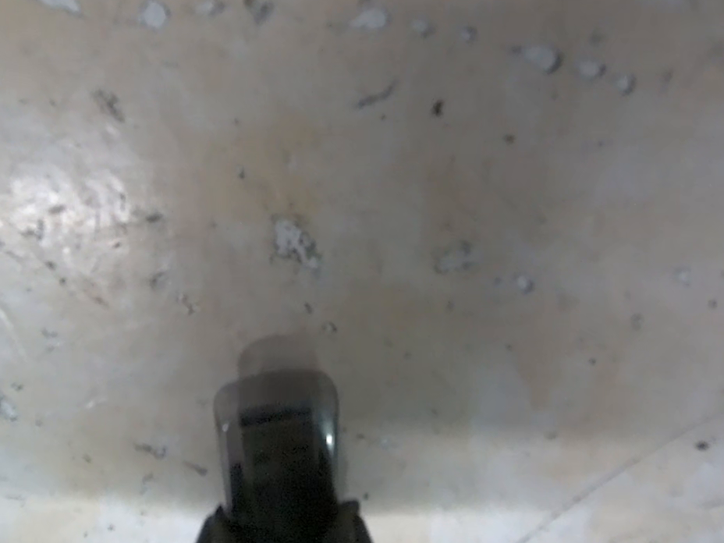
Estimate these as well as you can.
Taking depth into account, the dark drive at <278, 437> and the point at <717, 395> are 7.8 centimeters apart.
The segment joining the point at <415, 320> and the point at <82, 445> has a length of 6.2 centimeters.
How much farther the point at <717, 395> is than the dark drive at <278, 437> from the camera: 2.5 centimeters.
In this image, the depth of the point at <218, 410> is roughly 8.5 centimeters.
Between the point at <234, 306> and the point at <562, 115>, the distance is 5.3 centimeters.
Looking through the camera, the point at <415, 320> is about 8.8 centimeters away.
